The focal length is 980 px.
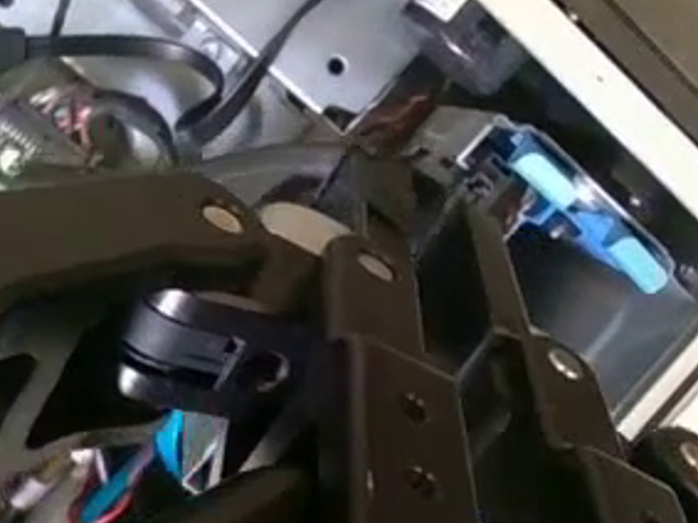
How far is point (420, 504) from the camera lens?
0.079 meters

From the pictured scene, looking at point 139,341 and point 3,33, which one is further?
point 3,33

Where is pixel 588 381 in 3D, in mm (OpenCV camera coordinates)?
(30, 15, 122)

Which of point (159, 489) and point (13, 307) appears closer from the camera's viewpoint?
point (13, 307)

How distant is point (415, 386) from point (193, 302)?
0.088ft

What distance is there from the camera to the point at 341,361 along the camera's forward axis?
94mm

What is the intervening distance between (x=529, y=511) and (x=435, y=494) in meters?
0.024

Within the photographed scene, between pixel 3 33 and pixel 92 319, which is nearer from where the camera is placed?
pixel 92 319

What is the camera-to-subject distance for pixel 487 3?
19.6cm

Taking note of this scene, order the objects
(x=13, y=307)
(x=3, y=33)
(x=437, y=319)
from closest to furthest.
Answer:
1. (x=13, y=307)
2. (x=437, y=319)
3. (x=3, y=33)

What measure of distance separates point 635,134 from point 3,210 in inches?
5.87

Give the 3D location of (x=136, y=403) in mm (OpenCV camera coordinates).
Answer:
(-22, 15, 104)

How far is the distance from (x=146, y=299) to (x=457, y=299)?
5.2 centimetres

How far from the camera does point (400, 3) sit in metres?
0.260

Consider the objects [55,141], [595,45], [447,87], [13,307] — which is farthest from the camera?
[55,141]

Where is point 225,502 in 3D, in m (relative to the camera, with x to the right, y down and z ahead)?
(-0.010, 0.020, 0.081)

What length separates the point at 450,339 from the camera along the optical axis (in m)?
0.136

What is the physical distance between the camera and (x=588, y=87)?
0.665 ft

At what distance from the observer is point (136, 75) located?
338 millimetres

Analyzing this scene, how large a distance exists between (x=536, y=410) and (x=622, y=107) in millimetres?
113

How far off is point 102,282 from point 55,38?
233 mm

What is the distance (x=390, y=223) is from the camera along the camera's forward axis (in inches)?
5.21

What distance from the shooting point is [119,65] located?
0.335m
